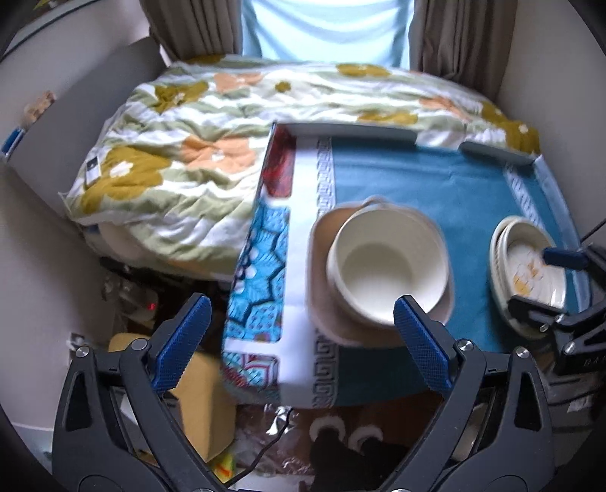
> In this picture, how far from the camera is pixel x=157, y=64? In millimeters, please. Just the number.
880
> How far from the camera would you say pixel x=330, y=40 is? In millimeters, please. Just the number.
1058
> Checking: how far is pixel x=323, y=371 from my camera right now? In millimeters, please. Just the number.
216
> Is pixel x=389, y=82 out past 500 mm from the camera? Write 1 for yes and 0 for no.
1
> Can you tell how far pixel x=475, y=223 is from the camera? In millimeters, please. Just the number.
302
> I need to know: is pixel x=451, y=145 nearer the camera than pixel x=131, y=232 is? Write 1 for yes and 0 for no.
0
